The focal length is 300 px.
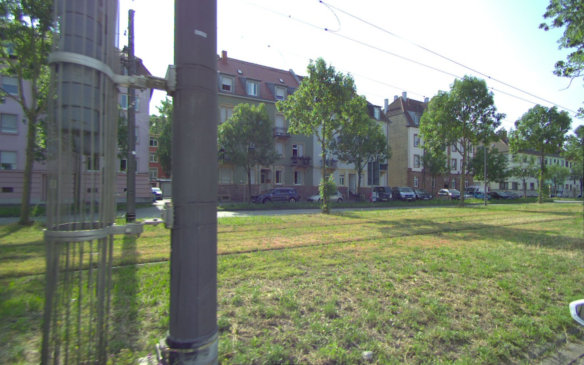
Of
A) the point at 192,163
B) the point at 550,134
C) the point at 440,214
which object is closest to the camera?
the point at 192,163

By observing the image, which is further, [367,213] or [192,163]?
[367,213]

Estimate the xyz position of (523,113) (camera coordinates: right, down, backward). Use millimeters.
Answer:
(22526, -6740, -29392)

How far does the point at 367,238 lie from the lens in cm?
733

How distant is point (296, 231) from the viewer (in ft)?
28.8

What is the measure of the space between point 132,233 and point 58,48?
753 cm

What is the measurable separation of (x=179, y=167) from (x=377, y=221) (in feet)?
33.4

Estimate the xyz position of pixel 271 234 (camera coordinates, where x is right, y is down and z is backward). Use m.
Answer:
(-0.59, 1.27, -7.90)

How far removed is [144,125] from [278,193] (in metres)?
15.5

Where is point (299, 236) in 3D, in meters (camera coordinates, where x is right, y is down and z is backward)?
(0.13, 1.31, -7.82)

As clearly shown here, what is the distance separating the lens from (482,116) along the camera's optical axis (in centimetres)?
2313

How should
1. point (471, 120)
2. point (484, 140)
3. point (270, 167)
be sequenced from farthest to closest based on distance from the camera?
1. point (270, 167)
2. point (471, 120)
3. point (484, 140)

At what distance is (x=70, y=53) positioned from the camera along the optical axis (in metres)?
1.57

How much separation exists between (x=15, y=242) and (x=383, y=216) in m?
12.0

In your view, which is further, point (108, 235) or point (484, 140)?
point (484, 140)

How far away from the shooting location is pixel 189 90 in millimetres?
1977

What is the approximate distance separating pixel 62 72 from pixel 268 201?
24.1 m

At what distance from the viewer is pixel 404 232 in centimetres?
851

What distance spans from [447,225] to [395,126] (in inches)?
1839

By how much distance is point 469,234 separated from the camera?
8228mm

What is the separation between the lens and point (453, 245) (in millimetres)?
6749

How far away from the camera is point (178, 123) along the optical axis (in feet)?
6.44
